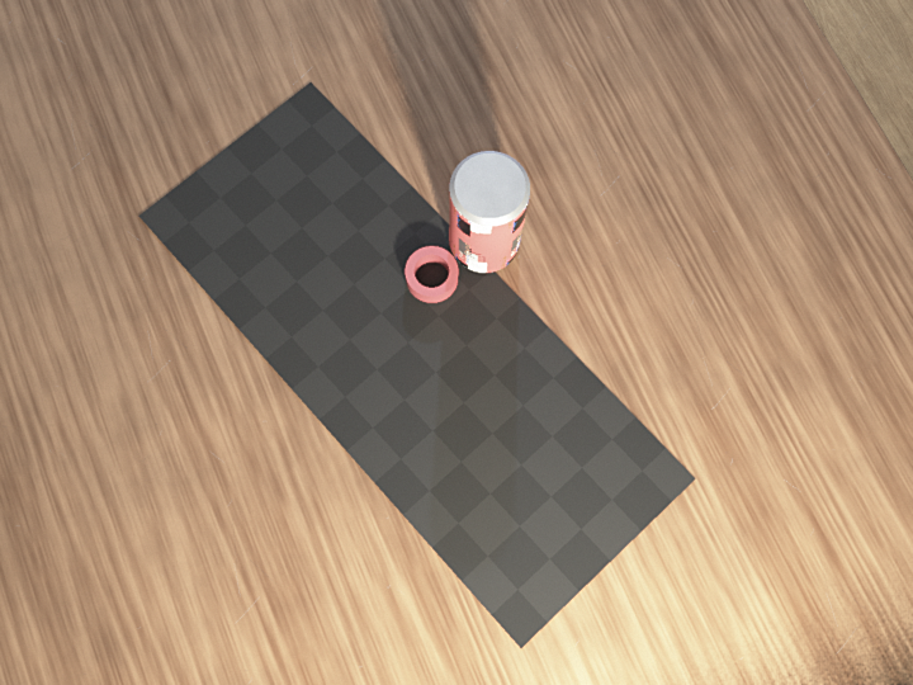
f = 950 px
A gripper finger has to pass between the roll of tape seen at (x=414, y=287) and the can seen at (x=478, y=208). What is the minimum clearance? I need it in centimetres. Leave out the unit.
0.4

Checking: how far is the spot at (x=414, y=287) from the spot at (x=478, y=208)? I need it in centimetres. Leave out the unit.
12.1

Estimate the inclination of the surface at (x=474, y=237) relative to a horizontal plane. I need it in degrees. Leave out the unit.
90

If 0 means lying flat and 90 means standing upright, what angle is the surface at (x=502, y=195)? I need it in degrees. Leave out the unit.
0

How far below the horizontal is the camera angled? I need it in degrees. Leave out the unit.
75

